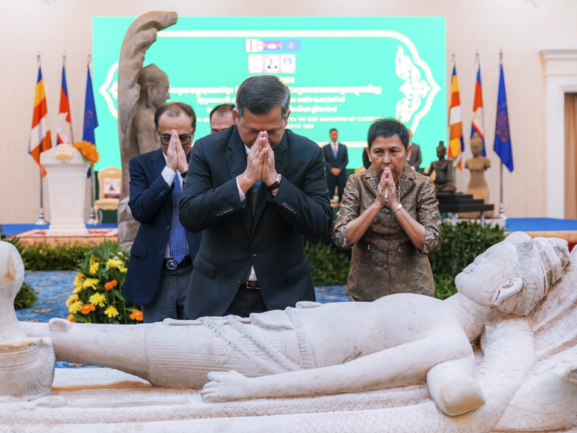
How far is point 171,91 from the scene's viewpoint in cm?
1079

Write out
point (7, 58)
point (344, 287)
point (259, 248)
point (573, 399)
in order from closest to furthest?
point (573, 399), point (259, 248), point (344, 287), point (7, 58)

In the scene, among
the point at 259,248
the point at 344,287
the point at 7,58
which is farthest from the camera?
the point at 7,58

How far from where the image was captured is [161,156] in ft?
8.00

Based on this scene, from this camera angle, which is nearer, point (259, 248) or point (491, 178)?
point (259, 248)

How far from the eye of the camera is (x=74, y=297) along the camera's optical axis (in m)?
3.90

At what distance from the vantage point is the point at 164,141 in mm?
2303

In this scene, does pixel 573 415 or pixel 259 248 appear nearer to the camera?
pixel 573 415

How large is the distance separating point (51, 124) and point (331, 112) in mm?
5318

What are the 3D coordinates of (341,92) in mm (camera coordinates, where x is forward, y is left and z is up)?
(10967, -970, 2272)

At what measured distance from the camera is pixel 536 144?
39.2 ft

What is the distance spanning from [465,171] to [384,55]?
9.22ft

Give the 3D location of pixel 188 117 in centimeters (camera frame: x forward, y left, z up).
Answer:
(231, 39, 38)

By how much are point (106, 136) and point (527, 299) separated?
10.3 meters

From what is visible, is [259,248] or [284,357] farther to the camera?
[259,248]

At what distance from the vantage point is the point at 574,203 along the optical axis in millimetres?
13134

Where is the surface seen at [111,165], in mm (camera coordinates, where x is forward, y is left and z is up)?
(10975, 3265, 941)

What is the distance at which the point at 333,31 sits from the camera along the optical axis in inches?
435

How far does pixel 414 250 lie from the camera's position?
2.24 meters

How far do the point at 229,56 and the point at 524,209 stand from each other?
257 inches

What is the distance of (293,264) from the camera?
1.85m

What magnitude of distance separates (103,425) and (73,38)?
11294 millimetres

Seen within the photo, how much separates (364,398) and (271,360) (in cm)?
25
